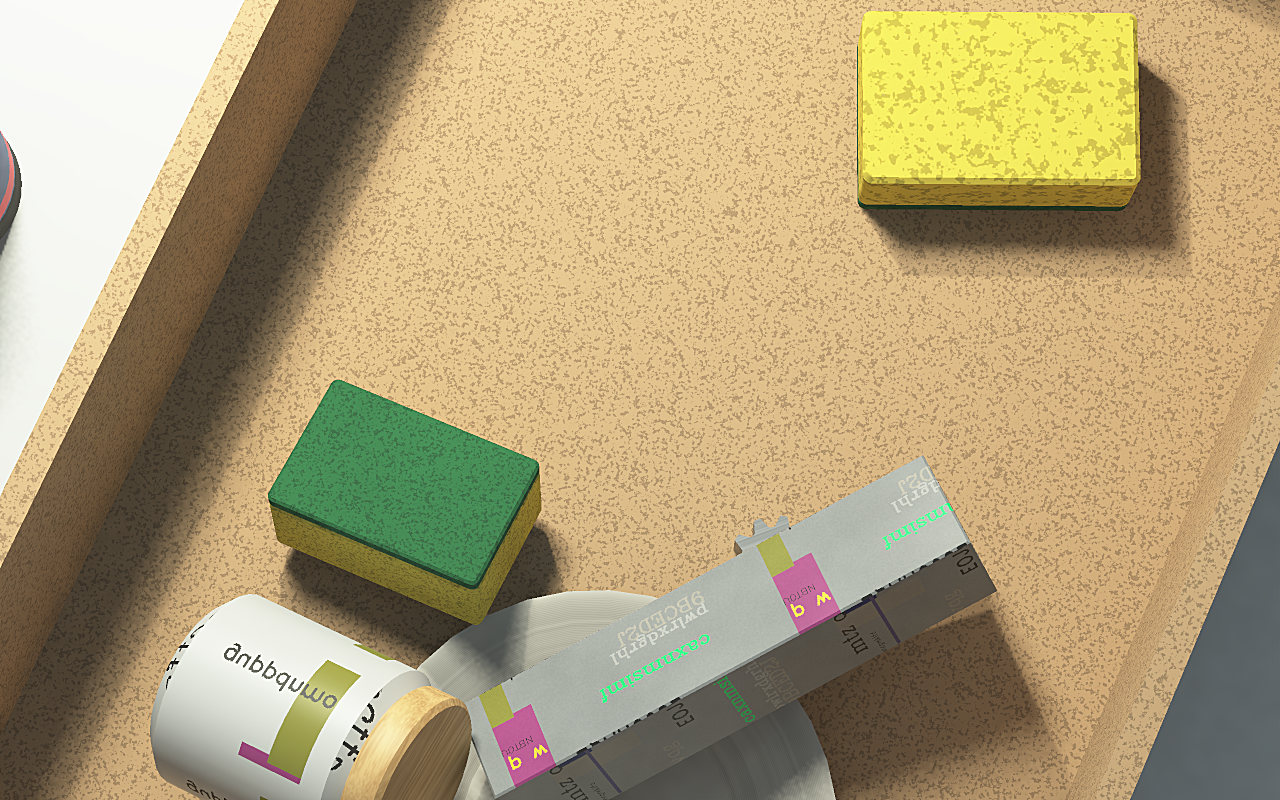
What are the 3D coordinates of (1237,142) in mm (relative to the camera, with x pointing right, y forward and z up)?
(234, 1315, 101)

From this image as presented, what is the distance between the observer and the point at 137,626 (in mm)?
1279

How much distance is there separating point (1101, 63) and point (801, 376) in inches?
6.52

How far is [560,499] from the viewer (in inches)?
50.70

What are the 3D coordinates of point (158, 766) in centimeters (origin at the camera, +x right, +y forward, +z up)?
(-17.4, 121.0, -13.2)

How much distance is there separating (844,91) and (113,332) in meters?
0.315

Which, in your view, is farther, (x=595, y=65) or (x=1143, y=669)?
(x=595, y=65)

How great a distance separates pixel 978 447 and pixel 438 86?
0.255 metres

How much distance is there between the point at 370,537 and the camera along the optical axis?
4.034 feet

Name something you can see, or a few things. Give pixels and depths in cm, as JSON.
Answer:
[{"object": "box", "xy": [731, 644], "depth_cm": 120.6}]

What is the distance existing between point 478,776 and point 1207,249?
1.144 ft

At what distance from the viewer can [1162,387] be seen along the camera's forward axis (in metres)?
1.295

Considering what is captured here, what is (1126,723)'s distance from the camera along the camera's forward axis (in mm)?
1152

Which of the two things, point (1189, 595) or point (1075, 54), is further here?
point (1075, 54)

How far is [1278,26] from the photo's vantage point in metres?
1.325

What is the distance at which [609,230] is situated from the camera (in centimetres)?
130.9

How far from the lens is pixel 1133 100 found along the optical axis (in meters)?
1.276
